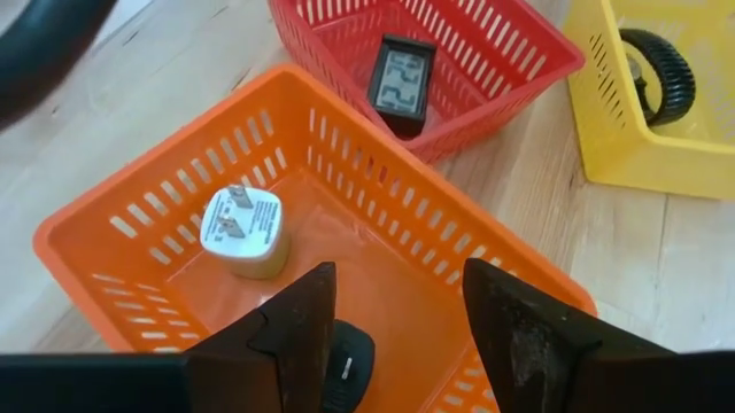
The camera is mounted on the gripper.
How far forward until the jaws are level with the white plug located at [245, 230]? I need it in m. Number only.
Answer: 0.041
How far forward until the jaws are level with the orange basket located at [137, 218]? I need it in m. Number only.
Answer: 0.035
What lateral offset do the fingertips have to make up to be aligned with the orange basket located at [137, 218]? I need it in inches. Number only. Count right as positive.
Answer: -3.9
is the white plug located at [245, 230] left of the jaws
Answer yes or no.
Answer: yes
